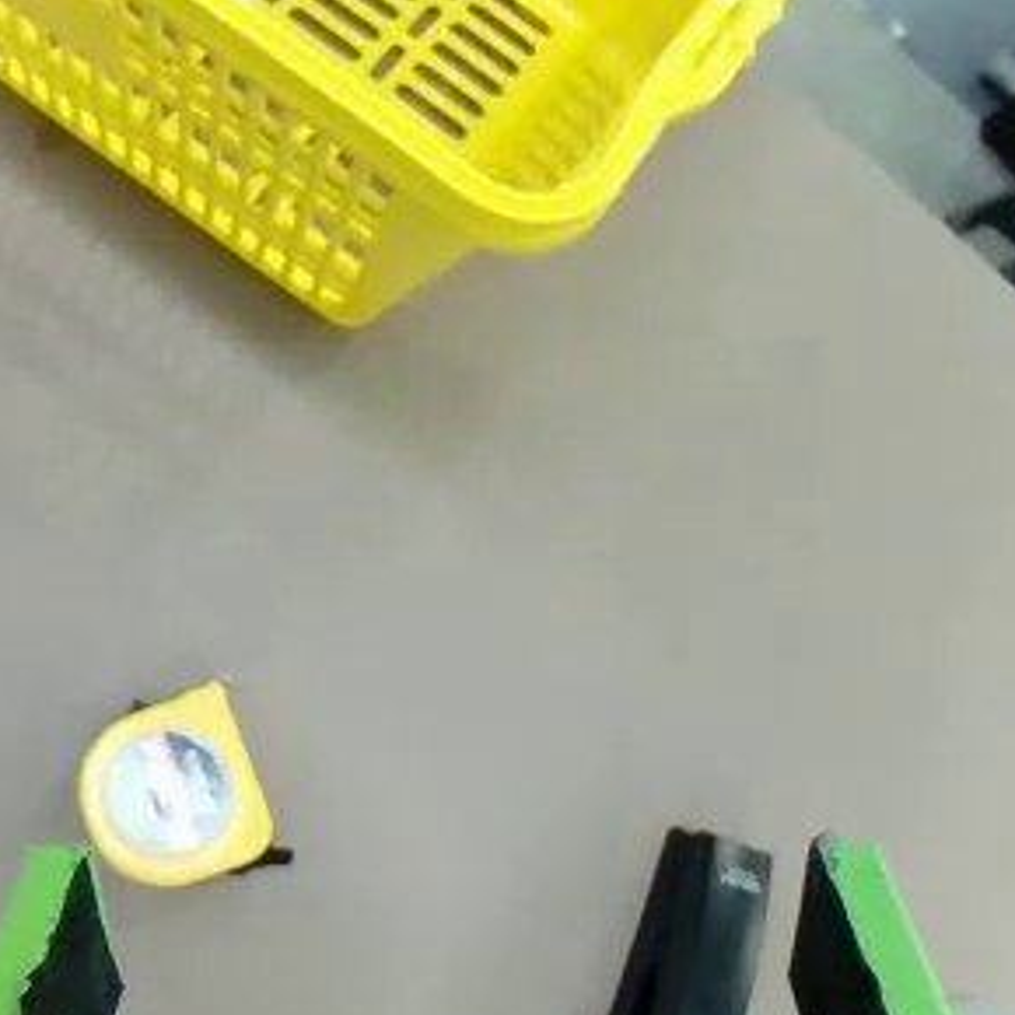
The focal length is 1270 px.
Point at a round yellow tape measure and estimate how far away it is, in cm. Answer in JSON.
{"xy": [176, 813], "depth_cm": 39.2}
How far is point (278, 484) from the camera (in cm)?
45.1
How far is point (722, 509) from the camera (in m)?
0.50
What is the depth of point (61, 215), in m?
0.45
